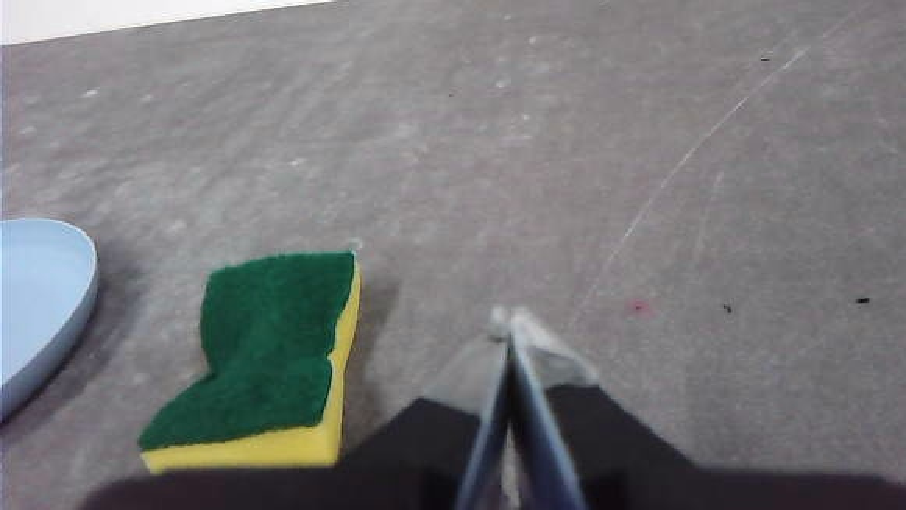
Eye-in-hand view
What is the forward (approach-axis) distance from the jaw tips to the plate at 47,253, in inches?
9.9in
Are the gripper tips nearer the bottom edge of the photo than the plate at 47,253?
yes
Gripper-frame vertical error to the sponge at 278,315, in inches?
down 3.1in
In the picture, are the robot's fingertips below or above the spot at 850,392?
above
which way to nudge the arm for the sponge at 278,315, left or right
left
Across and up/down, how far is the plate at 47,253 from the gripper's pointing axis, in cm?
left 26.6cm / down 10.5cm
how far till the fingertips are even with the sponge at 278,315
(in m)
0.137m
